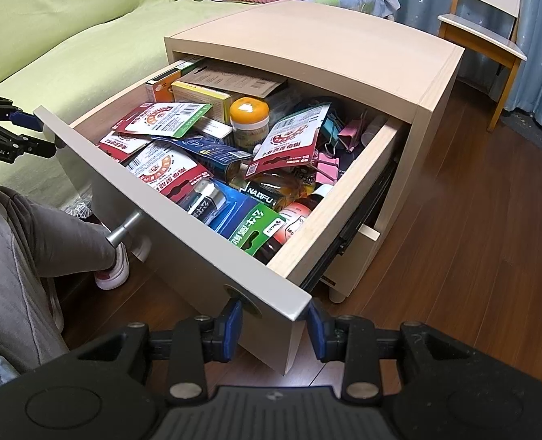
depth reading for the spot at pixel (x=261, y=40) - 35 centimetres.
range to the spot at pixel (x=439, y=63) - 32 centimetres.
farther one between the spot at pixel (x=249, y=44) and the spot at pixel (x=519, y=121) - The spot at pixel (x=519, y=121).
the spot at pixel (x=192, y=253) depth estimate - 16 centimetres.
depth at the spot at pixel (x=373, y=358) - 7 centimetres.
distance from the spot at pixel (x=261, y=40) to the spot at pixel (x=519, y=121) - 142 centimetres.
